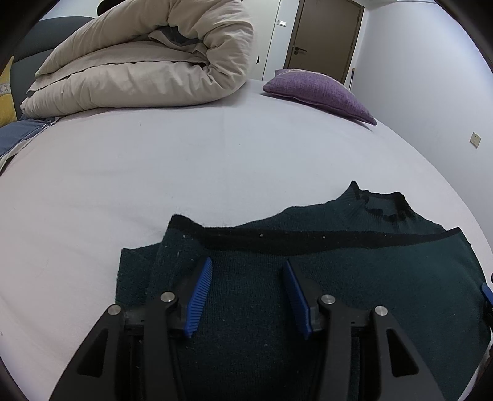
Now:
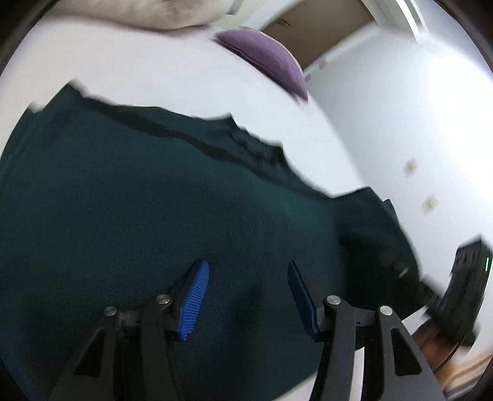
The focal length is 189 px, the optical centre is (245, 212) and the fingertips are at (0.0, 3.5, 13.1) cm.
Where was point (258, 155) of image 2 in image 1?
[391, 217]
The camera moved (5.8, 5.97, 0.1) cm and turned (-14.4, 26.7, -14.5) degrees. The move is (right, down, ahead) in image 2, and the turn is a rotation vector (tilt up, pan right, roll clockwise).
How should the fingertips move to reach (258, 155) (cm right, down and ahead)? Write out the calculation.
Match in image 1: (391, 217)
Lens distortion: too large to triangulate
Estimated depth ≈ 22.4 cm
Right of the camera ≈ 1.5 cm
Down from the camera ≈ -7.1 cm
From the fingertips = (right, down, depth) − fingertips = (1.5, -7.1, 22.4) − (0.0, 3.5, 13.1) = (1.5, -10.6, 9.3) cm
Would the fingertips close on that exact spot? no
